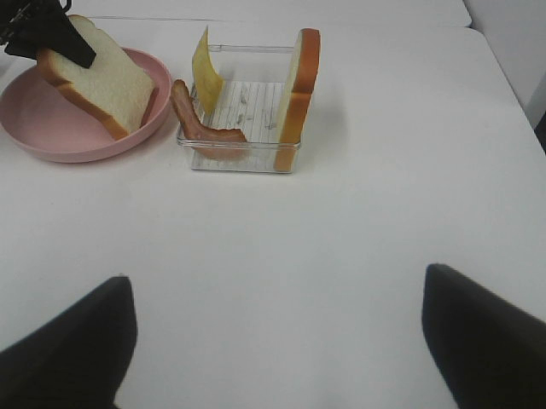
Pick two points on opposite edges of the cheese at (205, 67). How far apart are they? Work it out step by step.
Real size ≈ 8.5 cm
Edges: (199, 39), (214, 109)
Apparent size = √((214 − 199)² + (109 − 39)²) = 72 px
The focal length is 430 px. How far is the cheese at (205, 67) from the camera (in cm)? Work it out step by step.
Distance = focal length × real size / apparent size = 430 × 8.5 / 72 = 50.8 cm
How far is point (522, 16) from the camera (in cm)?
54.4
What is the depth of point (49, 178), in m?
0.475
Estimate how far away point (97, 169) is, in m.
0.483
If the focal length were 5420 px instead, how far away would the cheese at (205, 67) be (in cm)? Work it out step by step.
Distance = focal length × real size / apparent size = 5420 × 8.5 / 72 = 639.9 cm
